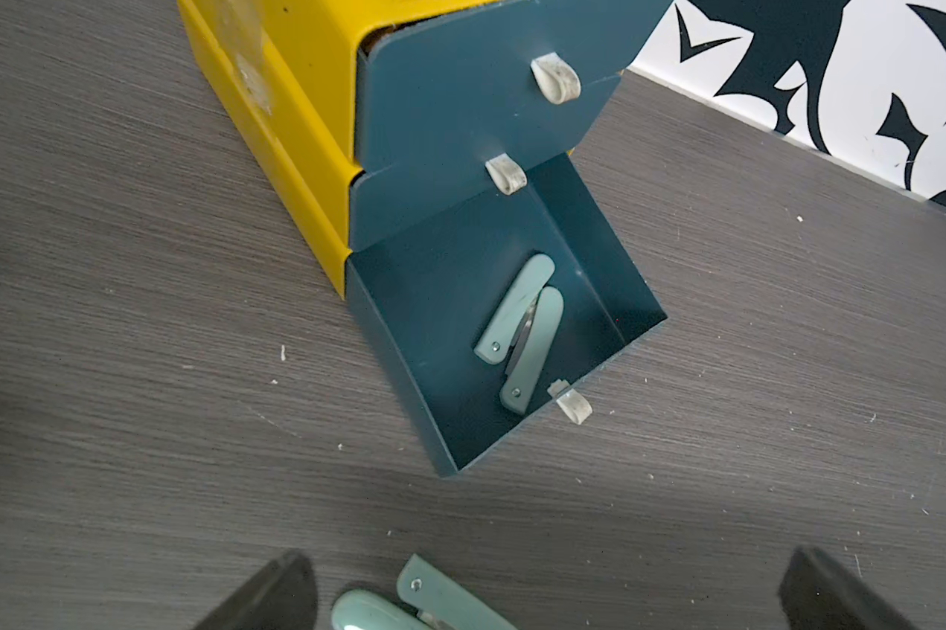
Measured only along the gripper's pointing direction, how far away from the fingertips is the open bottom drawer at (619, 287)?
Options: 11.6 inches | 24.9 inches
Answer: 11.6 inches
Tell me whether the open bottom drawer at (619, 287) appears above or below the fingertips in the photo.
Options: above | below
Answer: above
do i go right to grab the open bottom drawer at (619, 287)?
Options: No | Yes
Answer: Yes
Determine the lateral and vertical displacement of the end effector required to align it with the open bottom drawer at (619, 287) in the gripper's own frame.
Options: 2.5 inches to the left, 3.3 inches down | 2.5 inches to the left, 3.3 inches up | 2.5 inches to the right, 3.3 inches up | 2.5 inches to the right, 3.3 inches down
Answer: 2.5 inches to the right, 3.3 inches down
